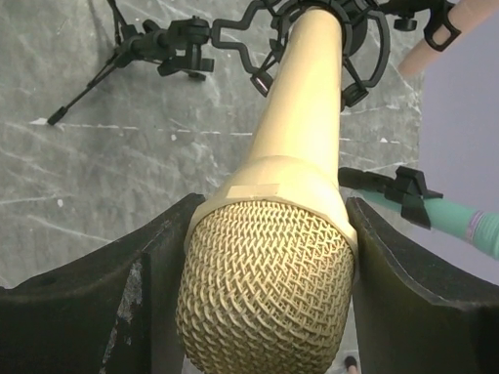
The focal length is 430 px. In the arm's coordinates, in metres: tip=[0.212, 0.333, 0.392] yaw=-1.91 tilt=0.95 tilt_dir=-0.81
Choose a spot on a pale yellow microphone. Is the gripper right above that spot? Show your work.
Pale yellow microphone: pixel (299, 141)
Spot straight below the gripper: (101, 147)
Error right in the image ≈ 0.000 m
Error up in the image ≈ 0.022 m
Image right, in the arm's axes = (cos(yaw), sin(yaw)) = (cos(-1.91), sin(-1.91)) = (-0.333, -0.943)
Image up, in the arm's axes = (-sin(yaw), cos(yaw)) = (0.943, -0.333)
Move = error right × image right + error up × image up = 0.000 × (-0.333, -0.943) + 0.022 × (0.943, -0.333) = (0.021, -0.007) m
New position = tip + move = (0.212, 0.333) + (0.021, -0.007) = (0.233, 0.326) m
Length of the move = √(0.021² + (-0.007)²) = 0.022 m
Lined up (within 0.02 m)? 0.022 ≥ 0.02, so no
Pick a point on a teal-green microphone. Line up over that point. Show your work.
Teal-green microphone: pixel (479, 231)
Spot straight below the gripper: (101, 147)
Error right in the image ≈ 0.304 m
Error up in the image ≈ -0.079 m
Image right, in the arm's axes = (cos(yaw), sin(yaw)) = (cos(-1.91), sin(-1.91)) = (-0.333, -0.943)
Image up, in the arm's axes = (-sin(yaw), cos(yaw)) = (0.943, -0.333)
Move = error right × image right + error up × image up = 0.304 × (-0.333, -0.943) + (-0.079) × (0.943, -0.333) = (-0.176, -0.260) m
New position = tip + move = (0.212, 0.333) + (-0.176, -0.260) = (0.036, 0.073) m
Length of the move = √((-0.176)² + (-0.260)²) = 0.314 m
Lined up already (within 0.02 m)? 0.314 ≥ 0.02, so no
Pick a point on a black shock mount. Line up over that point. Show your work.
Black shock mount: pixel (346, 11)
Spot straight below the gripper: (101, 147)
Error right in the image ≈ 0.105 m
Error up in the image ≈ 0.100 m
Image right, in the arm's axes = (cos(yaw), sin(yaw)) = (cos(-1.91), sin(-1.91)) = (-0.333, -0.943)
Image up, in the arm's axes = (-sin(yaw), cos(yaw)) = (0.943, -0.333)
Move = error right × image right + error up × image up = 0.105 × (-0.333, -0.943) + 0.100 × (0.943, -0.333) = (0.059, -0.132) m
New position = tip + move = (0.212, 0.333) + (0.059, -0.132) = (0.271, 0.201) m
Length of the move = √(0.059² + (-0.132)²) = 0.145 m
Lined up already (within 0.02 m)? 0.145 ≥ 0.02, so no
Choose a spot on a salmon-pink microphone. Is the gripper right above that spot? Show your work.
Salmon-pink microphone: pixel (476, 5)
Spot straight below the gripper: (101, 147)
Error right in the image ≈ 0.335 m
Error up in the image ≈ 0.153 m
Image right, in the arm's axes = (cos(yaw), sin(yaw)) = (cos(-1.91), sin(-1.91)) = (-0.333, -0.943)
Image up, in the arm's axes = (-sin(yaw), cos(yaw)) = (0.943, -0.333)
Move = error right × image right + error up × image up = 0.335 × (-0.333, -0.943) + 0.153 × (0.943, -0.333) = (0.033, -0.367) m
New position = tip + move = (0.212, 0.333) + (0.033, -0.367) = (0.245, -0.034) m
Length of the move = √(0.033² + (-0.367)²) = 0.368 m
Lined up (within 0.02 m)? 0.368 ≥ 0.02, so no
